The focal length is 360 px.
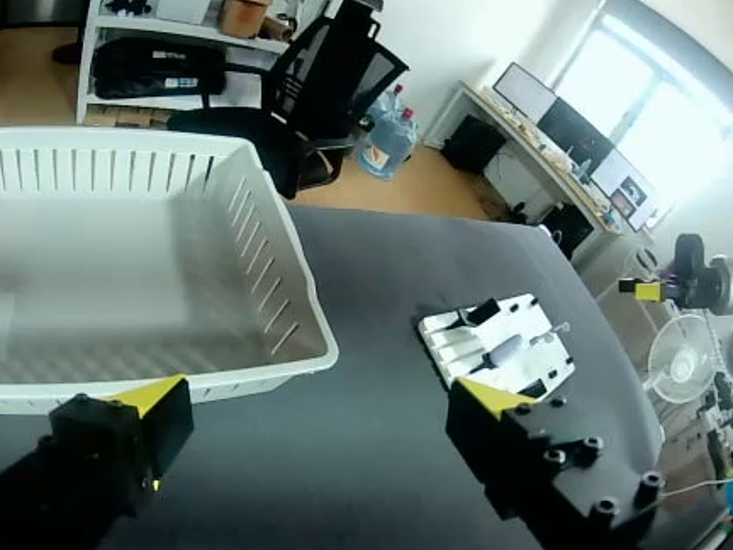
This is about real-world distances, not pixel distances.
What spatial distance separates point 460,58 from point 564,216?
4.920 feet

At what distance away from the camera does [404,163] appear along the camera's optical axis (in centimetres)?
259.5

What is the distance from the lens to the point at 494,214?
285.6 centimetres

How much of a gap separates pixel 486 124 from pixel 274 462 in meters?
3.374

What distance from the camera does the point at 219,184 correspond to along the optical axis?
339 millimetres

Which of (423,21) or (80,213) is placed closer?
(80,213)

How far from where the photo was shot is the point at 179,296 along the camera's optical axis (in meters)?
0.271

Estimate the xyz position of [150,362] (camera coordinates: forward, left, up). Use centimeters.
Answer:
(22.5, 15.8, -6.8)

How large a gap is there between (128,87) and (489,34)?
2.698 meters

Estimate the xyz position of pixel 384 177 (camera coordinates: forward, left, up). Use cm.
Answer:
(224.1, -12.3, 62.4)

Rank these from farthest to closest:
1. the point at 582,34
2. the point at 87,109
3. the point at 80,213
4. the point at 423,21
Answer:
the point at 582,34 > the point at 423,21 > the point at 87,109 > the point at 80,213

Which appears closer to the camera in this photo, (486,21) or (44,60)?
(44,60)

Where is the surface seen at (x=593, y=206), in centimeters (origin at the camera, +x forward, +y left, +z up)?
(200.5, -152.8, 41.8)

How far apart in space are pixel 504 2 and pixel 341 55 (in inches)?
83.94

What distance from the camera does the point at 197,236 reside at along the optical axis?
0.317 metres

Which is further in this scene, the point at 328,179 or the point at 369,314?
the point at 328,179

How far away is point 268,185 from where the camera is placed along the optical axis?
0.949 feet

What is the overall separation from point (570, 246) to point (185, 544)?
97.84 inches

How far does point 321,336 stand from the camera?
232mm

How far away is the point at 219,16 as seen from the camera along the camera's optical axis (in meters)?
1.260

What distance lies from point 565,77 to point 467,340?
346.0cm

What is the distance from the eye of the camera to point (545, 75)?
2.719 m

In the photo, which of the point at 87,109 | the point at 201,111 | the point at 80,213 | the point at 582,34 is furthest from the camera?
the point at 582,34
